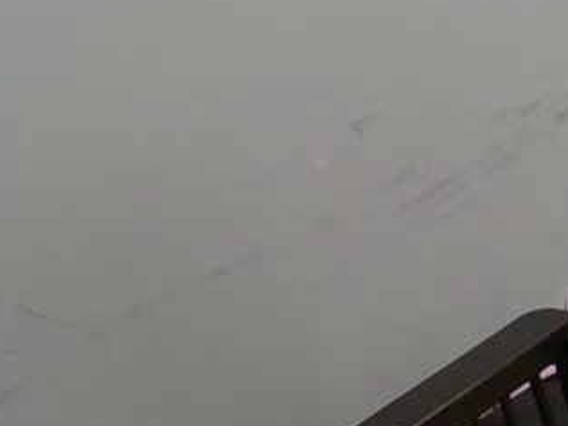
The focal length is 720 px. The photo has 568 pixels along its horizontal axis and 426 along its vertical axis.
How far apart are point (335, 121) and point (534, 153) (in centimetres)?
16.6

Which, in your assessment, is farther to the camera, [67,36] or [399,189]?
[399,189]

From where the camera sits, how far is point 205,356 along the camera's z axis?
0.426 m

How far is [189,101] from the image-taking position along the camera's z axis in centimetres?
40.1

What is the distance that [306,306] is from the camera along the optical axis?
45.0 cm

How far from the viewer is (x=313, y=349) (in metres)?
0.457

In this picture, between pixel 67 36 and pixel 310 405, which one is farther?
pixel 310 405

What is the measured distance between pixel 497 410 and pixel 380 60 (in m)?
0.224

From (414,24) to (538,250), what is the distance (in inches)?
7.64

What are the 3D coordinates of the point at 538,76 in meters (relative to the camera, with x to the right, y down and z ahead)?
(0.177, -0.094, 0.513)

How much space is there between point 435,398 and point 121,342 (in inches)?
7.36

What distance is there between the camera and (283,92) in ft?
1.392

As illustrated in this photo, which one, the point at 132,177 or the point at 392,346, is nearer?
the point at 132,177

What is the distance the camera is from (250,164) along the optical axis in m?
0.422

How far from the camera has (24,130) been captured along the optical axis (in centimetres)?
37.0

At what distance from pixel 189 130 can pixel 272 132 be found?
0.051 metres

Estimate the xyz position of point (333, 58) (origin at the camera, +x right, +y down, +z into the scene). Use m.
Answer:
(0.029, -0.091, 0.436)

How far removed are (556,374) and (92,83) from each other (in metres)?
0.314

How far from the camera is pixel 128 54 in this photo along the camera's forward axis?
0.382m

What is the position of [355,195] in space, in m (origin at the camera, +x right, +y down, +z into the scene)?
(0.044, -0.011, 0.456)

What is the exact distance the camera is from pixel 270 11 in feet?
1.342
